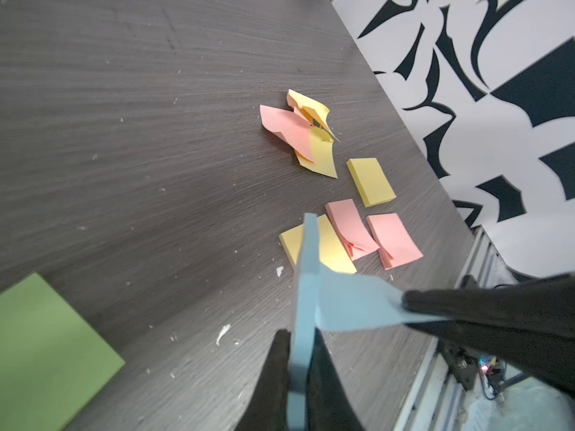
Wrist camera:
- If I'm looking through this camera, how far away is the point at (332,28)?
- Approx. 57.0 cm.
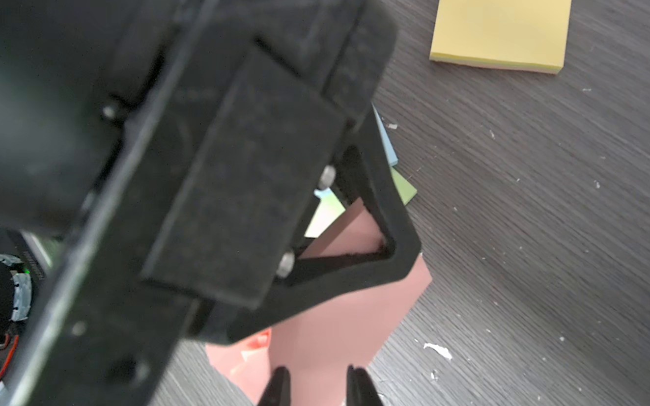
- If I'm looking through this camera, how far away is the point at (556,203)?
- Approx. 19.0 cm.
